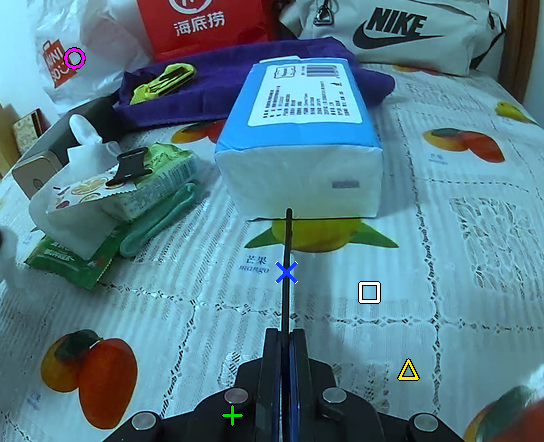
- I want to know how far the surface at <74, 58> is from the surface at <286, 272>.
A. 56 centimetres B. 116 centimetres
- A.
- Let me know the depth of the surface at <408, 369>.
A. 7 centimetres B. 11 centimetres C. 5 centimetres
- B.
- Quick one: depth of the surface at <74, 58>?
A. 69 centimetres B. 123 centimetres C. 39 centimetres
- C.
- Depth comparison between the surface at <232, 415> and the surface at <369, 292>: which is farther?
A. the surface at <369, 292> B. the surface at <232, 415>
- A.
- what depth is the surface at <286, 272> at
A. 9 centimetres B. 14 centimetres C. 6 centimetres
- B.
